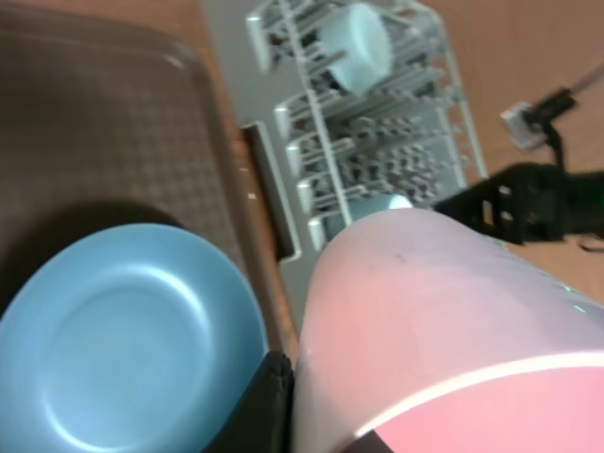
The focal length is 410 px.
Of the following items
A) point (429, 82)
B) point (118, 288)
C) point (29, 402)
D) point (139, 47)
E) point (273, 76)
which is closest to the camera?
point (29, 402)

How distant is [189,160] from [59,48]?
0.136 metres

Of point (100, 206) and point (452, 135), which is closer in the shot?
point (100, 206)

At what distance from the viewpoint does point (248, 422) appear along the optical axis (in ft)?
0.201

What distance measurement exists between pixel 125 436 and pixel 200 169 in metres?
0.235

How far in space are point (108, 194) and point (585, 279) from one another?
90.1 cm

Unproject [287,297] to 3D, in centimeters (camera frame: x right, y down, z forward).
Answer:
(-1.6, 7.8, 45.2)

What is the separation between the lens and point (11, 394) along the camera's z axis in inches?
9.32

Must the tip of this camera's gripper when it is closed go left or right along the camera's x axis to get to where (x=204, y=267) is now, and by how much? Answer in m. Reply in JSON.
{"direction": "left", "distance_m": 0.077}

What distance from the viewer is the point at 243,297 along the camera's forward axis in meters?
0.348

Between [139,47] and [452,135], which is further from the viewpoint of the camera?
[452,135]

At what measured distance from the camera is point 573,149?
81.0 centimetres

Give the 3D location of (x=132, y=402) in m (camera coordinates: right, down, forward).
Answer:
(-0.127, 0.132, 0.302)

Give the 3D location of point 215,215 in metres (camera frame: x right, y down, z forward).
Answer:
(-0.085, -0.011, 0.399)

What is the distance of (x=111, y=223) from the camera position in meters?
0.319

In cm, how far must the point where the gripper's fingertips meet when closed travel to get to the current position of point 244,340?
26.8

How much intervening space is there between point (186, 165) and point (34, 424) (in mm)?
235

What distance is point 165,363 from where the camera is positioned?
0.328 meters

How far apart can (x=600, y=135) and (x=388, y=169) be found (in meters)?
0.456

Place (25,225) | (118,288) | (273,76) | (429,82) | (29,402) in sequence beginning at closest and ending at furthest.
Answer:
(29,402) < (25,225) < (118,288) < (273,76) < (429,82)

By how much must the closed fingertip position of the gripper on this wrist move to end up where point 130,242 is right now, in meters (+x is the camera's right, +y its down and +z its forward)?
(-0.121, -0.022, 0.198)

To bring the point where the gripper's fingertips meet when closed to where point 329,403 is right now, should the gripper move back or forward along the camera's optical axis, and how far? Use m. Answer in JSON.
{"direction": "back", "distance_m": 0.028}

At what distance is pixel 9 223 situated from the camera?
26.6 centimetres

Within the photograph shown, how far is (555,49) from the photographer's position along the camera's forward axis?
2.621 ft

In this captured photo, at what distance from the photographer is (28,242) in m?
0.273

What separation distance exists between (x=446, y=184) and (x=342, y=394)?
0.791 meters
